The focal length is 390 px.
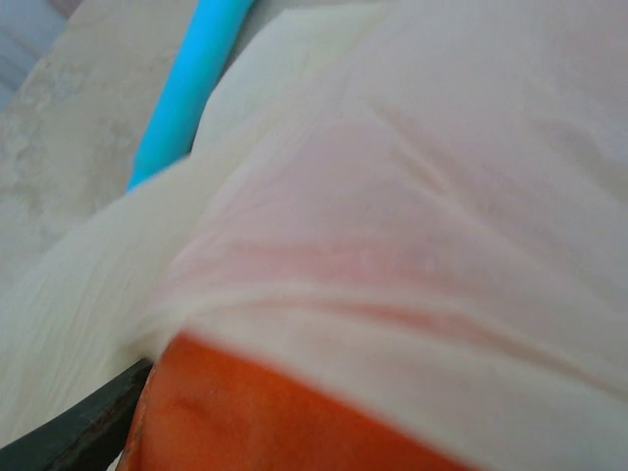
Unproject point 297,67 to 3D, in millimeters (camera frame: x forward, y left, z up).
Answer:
(281, 10, 121)

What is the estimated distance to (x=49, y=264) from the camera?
0.299 meters

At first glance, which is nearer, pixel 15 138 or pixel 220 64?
pixel 220 64

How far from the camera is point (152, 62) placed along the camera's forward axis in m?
0.340

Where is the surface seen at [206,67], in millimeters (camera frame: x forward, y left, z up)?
(281, 77, 121)

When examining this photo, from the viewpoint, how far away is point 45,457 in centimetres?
5.5

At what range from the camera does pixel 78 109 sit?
0.352 metres

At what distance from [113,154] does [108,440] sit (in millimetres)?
302

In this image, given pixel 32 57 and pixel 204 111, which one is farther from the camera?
pixel 32 57

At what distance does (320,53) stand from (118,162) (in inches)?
7.20

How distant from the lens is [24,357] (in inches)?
10.73

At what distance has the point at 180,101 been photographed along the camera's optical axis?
27.3 cm

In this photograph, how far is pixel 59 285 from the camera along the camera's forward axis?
0.933 ft

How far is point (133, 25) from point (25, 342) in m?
0.294

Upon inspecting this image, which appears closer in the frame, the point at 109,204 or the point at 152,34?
the point at 109,204

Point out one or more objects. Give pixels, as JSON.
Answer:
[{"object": "plastic bag", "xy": [412, 177]}]

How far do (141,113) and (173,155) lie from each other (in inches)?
3.25

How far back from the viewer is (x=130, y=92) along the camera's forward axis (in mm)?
336
